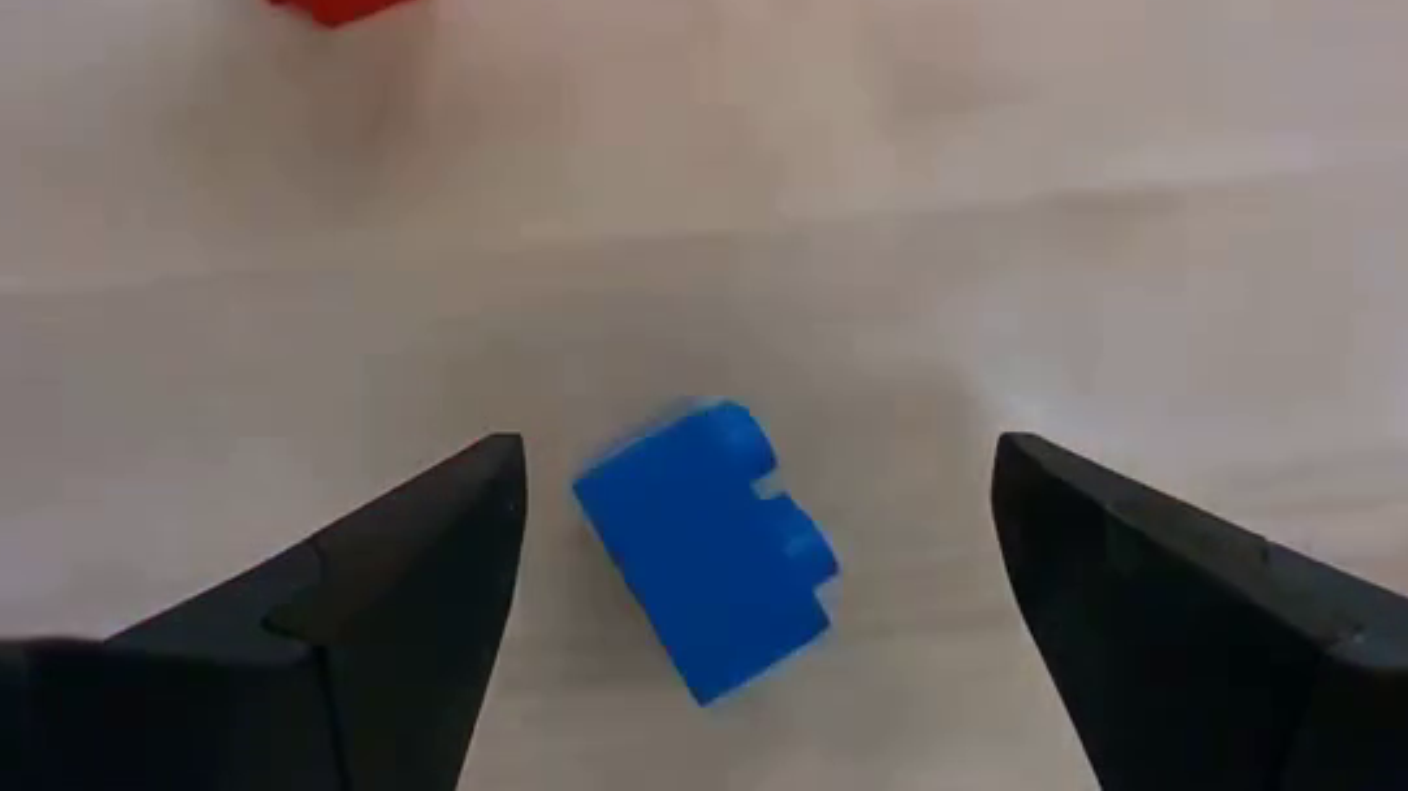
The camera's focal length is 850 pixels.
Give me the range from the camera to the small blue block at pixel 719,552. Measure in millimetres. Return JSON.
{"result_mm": 115}
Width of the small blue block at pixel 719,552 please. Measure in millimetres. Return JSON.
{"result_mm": 25}
